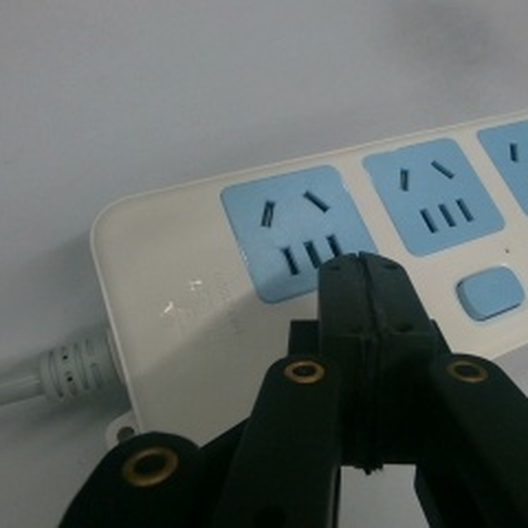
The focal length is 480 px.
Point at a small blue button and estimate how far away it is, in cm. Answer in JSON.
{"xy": [491, 293], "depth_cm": 12.8}
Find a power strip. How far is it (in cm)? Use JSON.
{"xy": [496, 203], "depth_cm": 14.2}
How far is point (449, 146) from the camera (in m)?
0.148
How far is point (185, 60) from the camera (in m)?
0.182
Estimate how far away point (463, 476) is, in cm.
6.2
